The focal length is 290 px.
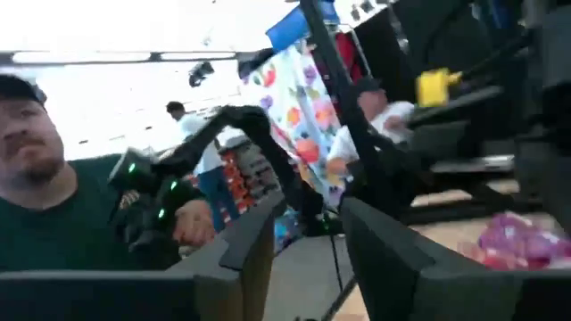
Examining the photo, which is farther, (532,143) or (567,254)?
(567,254)

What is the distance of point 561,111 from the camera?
0.168 metres

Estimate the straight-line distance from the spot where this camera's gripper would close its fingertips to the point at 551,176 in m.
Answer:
0.145

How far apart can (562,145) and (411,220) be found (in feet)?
1.714

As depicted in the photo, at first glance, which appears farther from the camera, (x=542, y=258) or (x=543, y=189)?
(x=542, y=258)

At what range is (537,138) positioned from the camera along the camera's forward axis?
0.166 metres

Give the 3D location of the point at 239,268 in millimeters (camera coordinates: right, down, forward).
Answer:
(-9, 21, 57)

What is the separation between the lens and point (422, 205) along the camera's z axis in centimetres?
65.5

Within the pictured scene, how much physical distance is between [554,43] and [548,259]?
0.311 m

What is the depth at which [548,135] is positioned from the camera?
16.3 cm

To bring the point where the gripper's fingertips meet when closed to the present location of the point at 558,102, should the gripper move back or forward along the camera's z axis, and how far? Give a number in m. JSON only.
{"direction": "forward", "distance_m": 0.058}

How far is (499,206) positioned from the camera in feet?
1.728

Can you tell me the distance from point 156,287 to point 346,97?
68.1 centimetres

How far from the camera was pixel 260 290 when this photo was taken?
7.6cm

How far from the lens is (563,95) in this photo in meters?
0.167

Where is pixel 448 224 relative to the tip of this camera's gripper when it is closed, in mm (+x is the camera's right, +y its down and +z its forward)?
(323, 109, 473)

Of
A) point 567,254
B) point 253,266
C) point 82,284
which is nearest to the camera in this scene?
point 82,284

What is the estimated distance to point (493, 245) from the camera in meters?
0.432

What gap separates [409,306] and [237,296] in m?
0.038

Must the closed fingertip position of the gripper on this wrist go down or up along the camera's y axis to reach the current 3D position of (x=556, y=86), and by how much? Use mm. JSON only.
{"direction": "up", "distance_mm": 63}

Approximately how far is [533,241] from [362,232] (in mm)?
452

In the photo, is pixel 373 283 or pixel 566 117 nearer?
pixel 373 283

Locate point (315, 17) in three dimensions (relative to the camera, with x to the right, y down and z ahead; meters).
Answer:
(0.071, -0.337, 0.667)

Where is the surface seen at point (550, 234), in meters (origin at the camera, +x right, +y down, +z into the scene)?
(0.366, 0.100, 0.393)

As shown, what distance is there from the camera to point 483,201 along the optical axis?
1.823 ft

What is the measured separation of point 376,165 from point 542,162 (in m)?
0.525

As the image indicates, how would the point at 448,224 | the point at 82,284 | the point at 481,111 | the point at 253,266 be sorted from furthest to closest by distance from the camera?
the point at 481,111
the point at 448,224
the point at 253,266
the point at 82,284
